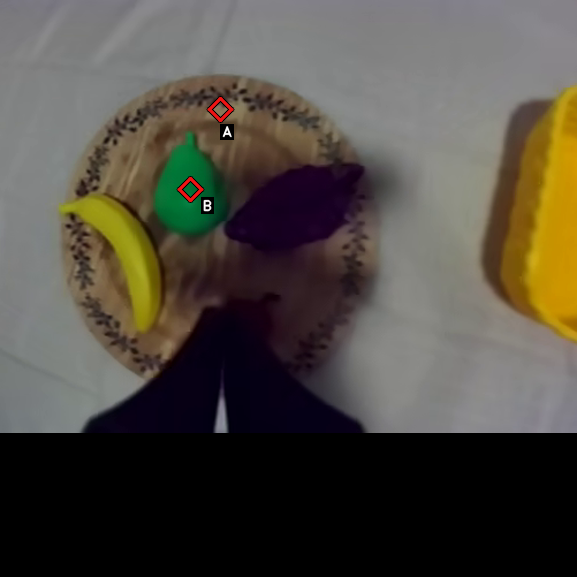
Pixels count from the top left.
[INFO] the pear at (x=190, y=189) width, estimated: 2.5 inches
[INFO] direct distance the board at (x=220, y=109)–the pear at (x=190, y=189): 3.7 inches
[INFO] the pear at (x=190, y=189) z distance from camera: 14.9 inches
